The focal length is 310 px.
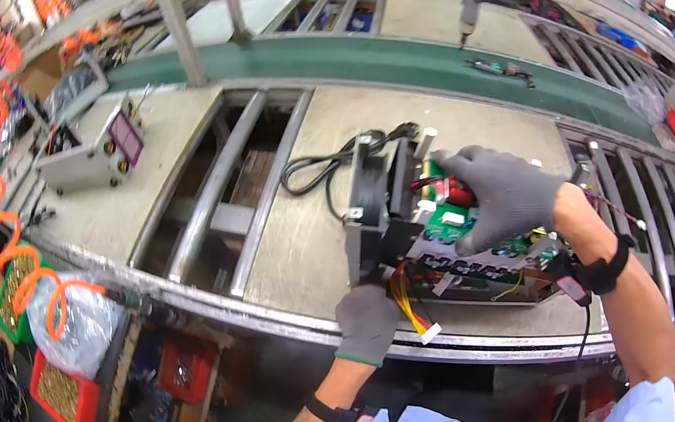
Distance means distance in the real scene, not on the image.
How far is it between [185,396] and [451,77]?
4.052 ft

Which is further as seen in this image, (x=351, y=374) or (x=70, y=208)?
(x=70, y=208)

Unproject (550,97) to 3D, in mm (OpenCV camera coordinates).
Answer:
(693, -367, 779)

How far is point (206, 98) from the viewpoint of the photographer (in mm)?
855

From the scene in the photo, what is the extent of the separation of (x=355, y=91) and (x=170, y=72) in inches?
32.31

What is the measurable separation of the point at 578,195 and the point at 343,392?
1.178 ft

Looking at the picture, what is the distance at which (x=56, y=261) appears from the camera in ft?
1.80

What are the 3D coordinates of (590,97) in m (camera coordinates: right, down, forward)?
(0.918, -0.409, 0.779)

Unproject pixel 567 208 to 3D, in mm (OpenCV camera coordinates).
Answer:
(208, -2, 223)

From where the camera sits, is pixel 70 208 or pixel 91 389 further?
pixel 70 208

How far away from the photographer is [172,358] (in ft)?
2.42

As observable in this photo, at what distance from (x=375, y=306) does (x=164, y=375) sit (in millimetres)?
736

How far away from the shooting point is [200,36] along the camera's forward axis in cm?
114.9

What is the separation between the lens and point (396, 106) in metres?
0.75

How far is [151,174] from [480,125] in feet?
2.78

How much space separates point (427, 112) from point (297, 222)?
1.410 feet

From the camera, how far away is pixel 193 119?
0.80 meters

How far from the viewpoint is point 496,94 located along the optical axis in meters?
0.78

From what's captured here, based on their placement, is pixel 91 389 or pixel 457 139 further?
pixel 457 139

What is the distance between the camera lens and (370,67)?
867mm

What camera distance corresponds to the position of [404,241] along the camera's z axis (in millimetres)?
368
